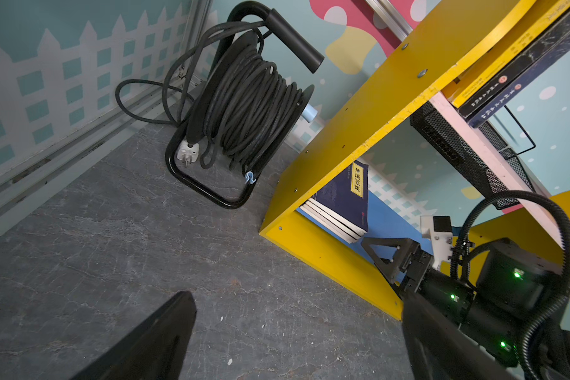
Q: Starting at the gripper's fingertips, how far do you go along each camera axis (x right, y down, z forward) to get to the navy book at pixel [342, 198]? Answer in millimeters as x, y, z.
A: [89, -25, 312]
Q: Could you work out the 3D offset from the gripper's fingertips to the yellow label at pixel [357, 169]? Three numbers please, in millimeters, along the camera axes: x right, y down, z forward.
A: [140, -82, 388]
